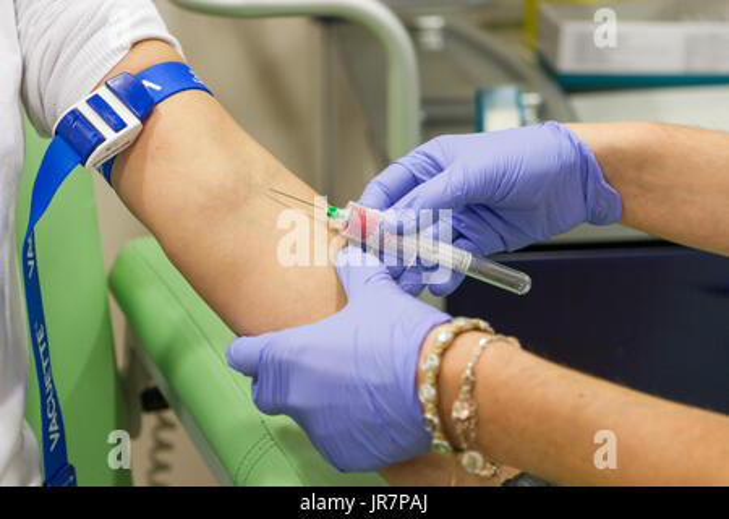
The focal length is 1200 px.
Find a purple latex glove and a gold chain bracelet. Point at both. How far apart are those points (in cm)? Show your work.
Purple latex glove: at (499, 190), depth ≈ 83.5 cm
Gold chain bracelet: at (464, 398), depth ≈ 69.1 cm
Offset across the image ≈ 13.3 cm
Depth offset = 83.5 − 69.1 = 14.4 cm
Straight-line distance = √(offset across the image² + depth offset²) = √(13.3² + 14.4²) = 19.6 cm
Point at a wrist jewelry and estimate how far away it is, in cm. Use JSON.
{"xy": [470, 416], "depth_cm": 69.1}
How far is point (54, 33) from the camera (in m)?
0.817
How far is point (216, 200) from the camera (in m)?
0.817
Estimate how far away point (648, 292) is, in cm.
103.2
